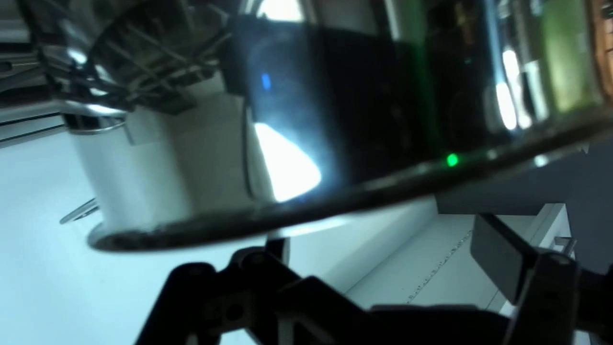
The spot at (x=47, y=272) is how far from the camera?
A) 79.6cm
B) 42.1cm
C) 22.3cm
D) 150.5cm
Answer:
B)
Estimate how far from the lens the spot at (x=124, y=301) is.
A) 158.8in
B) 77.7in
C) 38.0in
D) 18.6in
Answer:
D)
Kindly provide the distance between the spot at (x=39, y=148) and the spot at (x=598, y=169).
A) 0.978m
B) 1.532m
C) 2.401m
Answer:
A)
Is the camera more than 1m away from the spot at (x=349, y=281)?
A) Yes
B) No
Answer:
B)
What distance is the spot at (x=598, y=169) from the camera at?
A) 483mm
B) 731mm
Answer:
B)
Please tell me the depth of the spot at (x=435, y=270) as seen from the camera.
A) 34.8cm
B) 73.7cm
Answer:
B)
